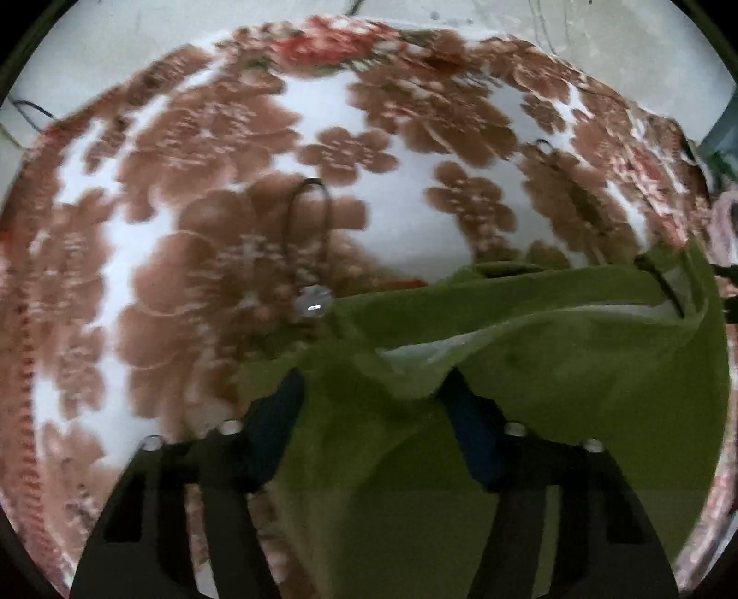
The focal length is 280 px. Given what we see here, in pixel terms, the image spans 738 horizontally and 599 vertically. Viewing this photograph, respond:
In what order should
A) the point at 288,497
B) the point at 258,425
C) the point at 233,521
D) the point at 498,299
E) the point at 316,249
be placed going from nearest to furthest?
the point at 233,521 → the point at 258,425 → the point at 288,497 → the point at 498,299 → the point at 316,249

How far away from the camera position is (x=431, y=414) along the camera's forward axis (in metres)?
0.127

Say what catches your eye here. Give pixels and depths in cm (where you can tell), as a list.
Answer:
- clear toggle (313, 302)
- floral blanket (207, 207): 18.6 cm
- olive green garment (531, 368)

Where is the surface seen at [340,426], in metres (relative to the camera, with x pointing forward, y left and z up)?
(0.123, 0.016, -0.058)

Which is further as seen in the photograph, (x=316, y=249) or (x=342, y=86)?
(x=342, y=86)

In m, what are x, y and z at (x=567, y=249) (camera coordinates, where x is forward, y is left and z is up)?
(0.220, -0.183, 0.051)

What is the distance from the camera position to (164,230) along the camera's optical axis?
175 millimetres

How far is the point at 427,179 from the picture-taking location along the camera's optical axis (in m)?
0.221

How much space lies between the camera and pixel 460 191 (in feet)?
0.724

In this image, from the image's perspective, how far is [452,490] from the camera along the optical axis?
116 millimetres

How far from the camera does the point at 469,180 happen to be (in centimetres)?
22.8

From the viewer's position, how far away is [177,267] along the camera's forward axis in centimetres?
16.7

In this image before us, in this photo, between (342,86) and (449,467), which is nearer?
(449,467)

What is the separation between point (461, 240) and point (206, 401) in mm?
204

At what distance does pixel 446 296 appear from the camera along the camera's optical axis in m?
0.142

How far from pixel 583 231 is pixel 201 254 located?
0.356 metres

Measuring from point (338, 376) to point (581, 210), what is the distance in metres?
0.316

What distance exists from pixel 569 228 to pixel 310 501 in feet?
1.025
